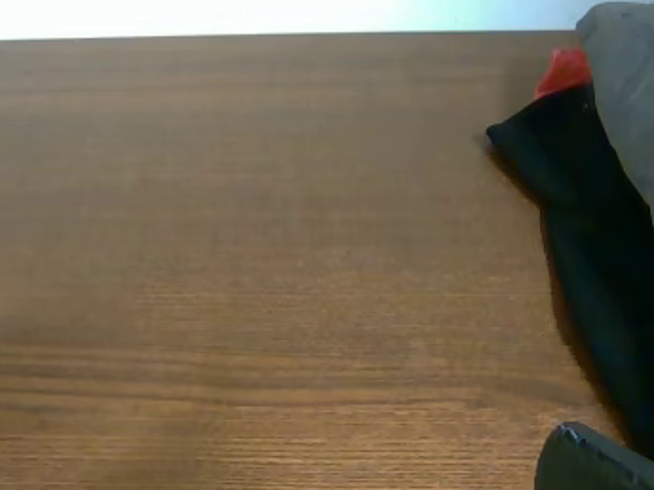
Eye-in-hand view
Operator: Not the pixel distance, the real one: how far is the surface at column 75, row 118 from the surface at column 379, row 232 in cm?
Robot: 26 centimetres
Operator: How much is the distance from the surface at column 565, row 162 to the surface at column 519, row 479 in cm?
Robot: 21 centimetres
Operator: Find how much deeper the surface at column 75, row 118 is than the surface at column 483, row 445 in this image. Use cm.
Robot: 19 centimetres
